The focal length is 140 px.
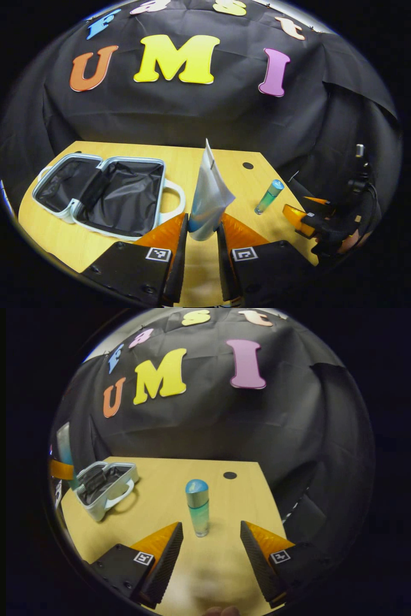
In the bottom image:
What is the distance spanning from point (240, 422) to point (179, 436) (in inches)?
12.69

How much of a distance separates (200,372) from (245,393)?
0.810ft

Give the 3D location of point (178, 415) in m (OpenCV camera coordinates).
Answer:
(-0.139, -0.274, 0.682)

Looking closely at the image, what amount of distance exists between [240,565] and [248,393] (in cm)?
72.7

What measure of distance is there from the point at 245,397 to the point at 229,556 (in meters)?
0.688

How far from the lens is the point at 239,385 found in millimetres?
561

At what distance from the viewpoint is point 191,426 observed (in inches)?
27.50

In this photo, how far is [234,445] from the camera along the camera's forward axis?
0.702 m

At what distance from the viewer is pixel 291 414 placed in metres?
0.568

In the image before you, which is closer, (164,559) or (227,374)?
(164,559)

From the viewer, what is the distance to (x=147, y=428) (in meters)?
0.735

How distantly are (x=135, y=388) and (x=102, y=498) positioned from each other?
0.678 meters

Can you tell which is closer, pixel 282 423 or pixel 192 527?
pixel 192 527

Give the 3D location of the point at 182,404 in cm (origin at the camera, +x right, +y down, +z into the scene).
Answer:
(-11.5, -33.5, 65.1)

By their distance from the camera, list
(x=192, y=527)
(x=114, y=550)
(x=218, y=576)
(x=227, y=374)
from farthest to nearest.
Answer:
1. (x=227, y=374)
2. (x=192, y=527)
3. (x=218, y=576)
4. (x=114, y=550)

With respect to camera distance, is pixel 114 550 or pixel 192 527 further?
pixel 192 527

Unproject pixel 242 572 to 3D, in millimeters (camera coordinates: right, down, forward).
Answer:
(73, 243, 185)

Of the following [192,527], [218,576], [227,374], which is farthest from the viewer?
[227,374]

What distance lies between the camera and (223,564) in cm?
20.9

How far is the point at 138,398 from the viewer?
659 millimetres

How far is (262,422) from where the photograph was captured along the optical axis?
623 mm

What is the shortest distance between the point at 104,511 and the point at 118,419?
66.8cm

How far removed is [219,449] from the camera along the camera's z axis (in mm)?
729
